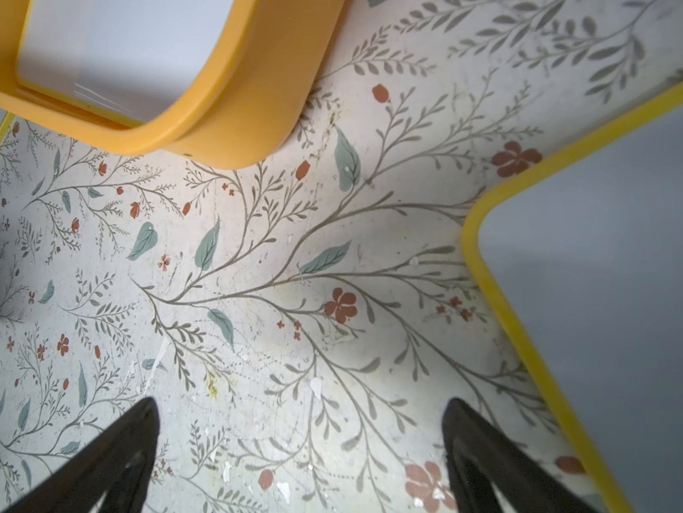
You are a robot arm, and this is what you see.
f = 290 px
Query: Which direction along each gripper axis, and how far, to get the fingertips on the whiteboard at (x=602, y=248)?
Result: 10 centimeters right, 4 centimeters up, 3 centimeters forward.
